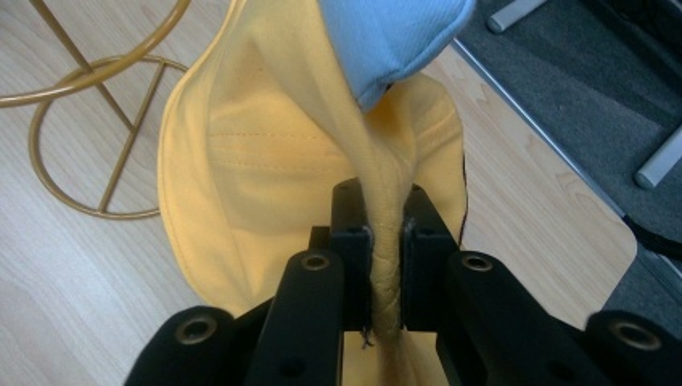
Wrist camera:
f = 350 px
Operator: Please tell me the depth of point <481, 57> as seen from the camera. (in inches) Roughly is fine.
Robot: The camera is separated from point <481, 57> by 49 in.
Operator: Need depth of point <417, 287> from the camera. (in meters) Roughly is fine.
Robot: Seen from the camera, point <417, 287> lies at a depth of 0.08 m.
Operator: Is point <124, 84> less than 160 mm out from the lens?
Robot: no
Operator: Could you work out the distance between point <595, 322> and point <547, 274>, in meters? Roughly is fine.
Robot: The actual distance between point <595, 322> and point <547, 274> is close to 0.34 m.
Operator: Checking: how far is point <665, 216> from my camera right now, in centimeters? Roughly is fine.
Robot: The camera is separated from point <665, 216> by 120 cm.
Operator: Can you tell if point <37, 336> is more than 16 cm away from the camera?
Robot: yes
